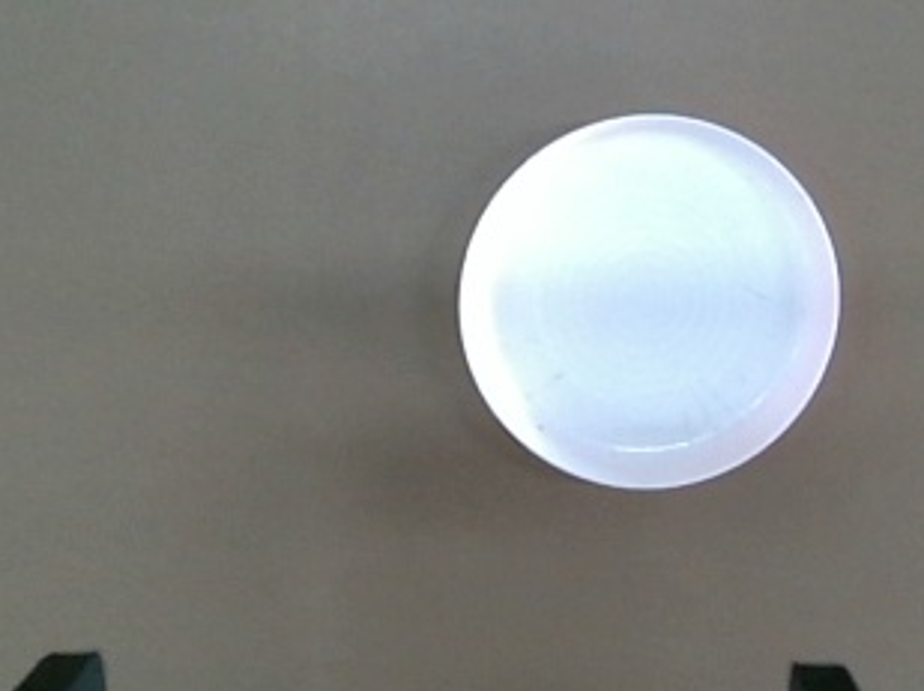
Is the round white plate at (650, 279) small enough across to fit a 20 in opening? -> Yes.
